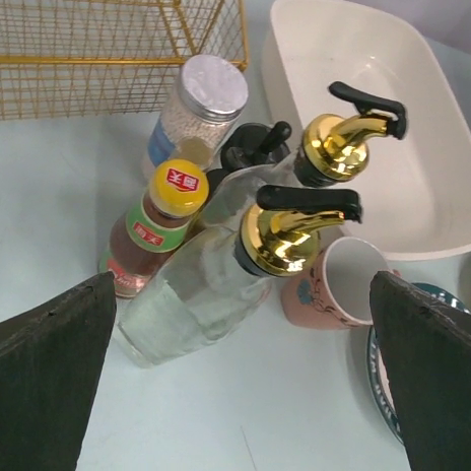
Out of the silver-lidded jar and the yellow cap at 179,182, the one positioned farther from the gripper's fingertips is the silver-lidded jar.
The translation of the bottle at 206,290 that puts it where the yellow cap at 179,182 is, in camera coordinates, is 17 mm left, 59 mm up and 20 mm forward.
